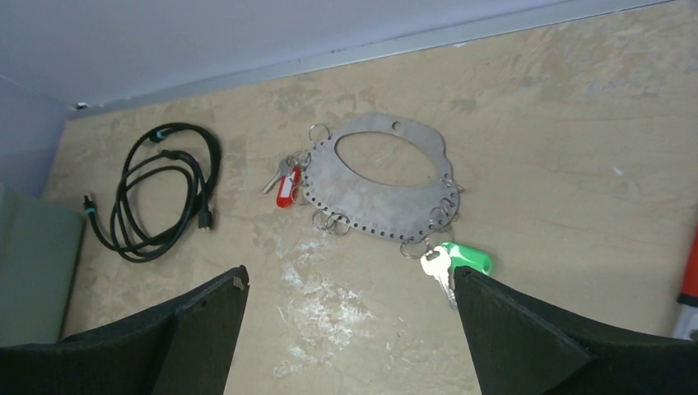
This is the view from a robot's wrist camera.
Would pushing the silver key at [435, 267] away from the red-tagged key at [286, 191] send it rightward in this image?
yes
If a robot asked for the leftmost of the red-tagged key at [286, 191] and the green tag at [468, 257] picked the red-tagged key at [286, 191], did it make a mistake?
no
Which side of the green tag at [468, 257] do I nudge, left or right, so it ends up closer to the middle of the image?
right
